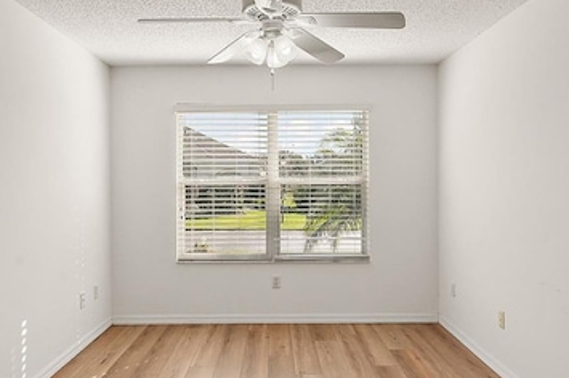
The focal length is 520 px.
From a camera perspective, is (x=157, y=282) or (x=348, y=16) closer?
(x=348, y=16)

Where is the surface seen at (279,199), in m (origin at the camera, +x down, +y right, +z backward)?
(0.10, -0.05, -4.92)

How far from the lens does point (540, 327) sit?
301 centimetres

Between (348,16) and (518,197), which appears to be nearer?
(348,16)

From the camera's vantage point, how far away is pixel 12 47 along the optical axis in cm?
302

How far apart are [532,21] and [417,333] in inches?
104

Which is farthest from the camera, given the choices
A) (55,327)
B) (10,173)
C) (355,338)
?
(355,338)

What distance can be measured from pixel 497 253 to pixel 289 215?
1948 millimetres

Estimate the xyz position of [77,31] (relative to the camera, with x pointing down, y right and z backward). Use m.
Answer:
(-1.12, -1.47, -3.65)

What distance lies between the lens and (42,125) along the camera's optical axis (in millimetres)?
3406

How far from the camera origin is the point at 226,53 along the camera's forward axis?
3.05 m

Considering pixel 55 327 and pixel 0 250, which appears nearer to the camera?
pixel 0 250

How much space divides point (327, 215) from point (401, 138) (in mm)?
993

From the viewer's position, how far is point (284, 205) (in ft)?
16.2

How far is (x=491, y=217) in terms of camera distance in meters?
3.72

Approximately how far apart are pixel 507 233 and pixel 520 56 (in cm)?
113

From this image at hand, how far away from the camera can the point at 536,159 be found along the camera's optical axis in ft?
10.1

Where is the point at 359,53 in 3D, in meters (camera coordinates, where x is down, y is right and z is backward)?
(-1.14, 0.63, -4.39)

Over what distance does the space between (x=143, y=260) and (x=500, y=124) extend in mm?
3234

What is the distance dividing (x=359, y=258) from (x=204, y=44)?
237 cm

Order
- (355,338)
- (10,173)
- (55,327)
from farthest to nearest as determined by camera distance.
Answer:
1. (355,338)
2. (55,327)
3. (10,173)

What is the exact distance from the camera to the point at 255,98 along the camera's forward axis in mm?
4811

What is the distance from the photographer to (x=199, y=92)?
4.79 m
